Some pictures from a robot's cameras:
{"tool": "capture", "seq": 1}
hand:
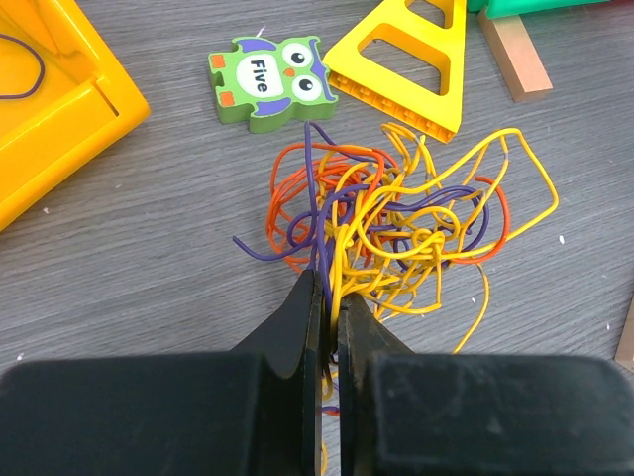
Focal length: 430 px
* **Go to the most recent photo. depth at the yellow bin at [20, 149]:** 7.6 inches
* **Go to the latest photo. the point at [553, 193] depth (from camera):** 11.2 inches
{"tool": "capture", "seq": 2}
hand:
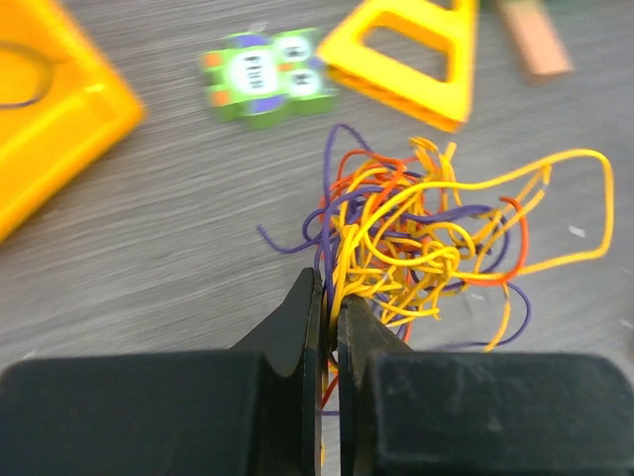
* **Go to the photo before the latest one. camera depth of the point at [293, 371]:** 2.7 inches
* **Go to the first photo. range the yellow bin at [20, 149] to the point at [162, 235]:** 2.8 inches
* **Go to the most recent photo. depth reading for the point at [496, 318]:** 9.4 inches
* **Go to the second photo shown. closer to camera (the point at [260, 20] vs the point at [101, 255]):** the point at [101, 255]
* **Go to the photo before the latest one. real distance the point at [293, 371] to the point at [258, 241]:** 6.9 inches
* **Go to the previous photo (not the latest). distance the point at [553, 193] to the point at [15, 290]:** 12.6 inches
